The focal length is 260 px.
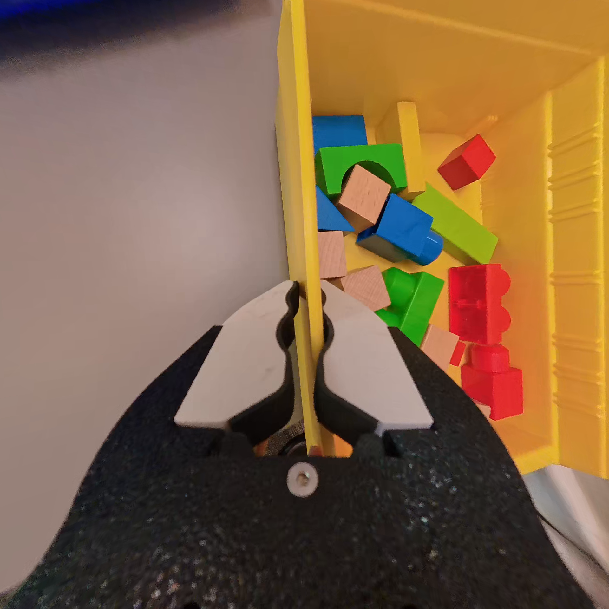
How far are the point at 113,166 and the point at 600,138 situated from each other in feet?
0.994

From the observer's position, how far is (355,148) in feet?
0.542

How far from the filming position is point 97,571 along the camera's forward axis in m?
0.039

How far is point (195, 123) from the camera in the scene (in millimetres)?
171

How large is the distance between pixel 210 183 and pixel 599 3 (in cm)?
23.0

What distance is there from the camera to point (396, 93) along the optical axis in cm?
16.7

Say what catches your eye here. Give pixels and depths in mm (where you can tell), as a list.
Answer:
- red studded brick [478,303]: 200 mm
- red cube [468,162]: 192 mm
- yellow box [296,184]

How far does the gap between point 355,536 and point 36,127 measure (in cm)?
24.2

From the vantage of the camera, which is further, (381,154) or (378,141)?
(378,141)

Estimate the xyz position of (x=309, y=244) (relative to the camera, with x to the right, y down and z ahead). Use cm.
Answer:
(0.2, -2.4, 10.2)

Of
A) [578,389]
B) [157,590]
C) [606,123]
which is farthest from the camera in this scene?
[578,389]

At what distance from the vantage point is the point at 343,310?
4.00 inches

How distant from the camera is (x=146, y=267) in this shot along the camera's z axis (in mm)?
168

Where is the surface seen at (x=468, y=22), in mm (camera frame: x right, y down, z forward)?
(84, -144, 131)

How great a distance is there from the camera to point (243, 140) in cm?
18.0

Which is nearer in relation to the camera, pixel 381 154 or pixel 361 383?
pixel 361 383

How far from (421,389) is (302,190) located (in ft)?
0.264

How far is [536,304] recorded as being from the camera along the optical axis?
20.1 cm
